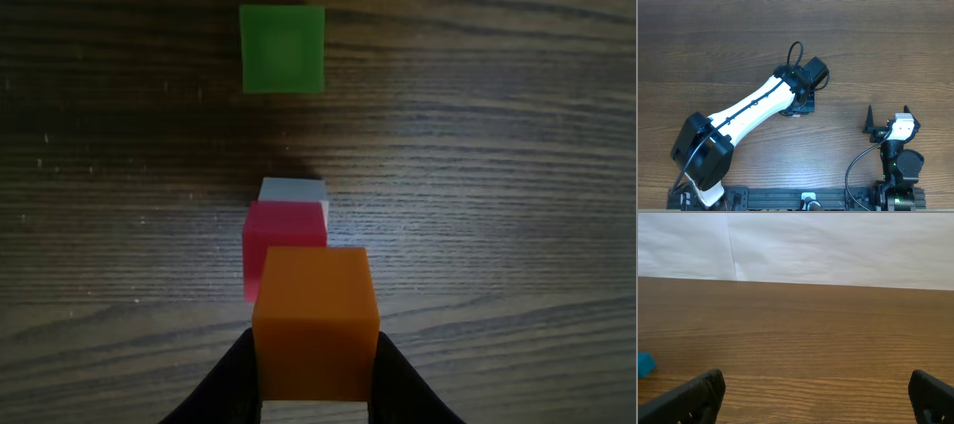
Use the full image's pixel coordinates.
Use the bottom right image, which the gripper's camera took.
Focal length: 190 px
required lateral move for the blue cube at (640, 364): left
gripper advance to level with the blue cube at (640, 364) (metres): 0.143
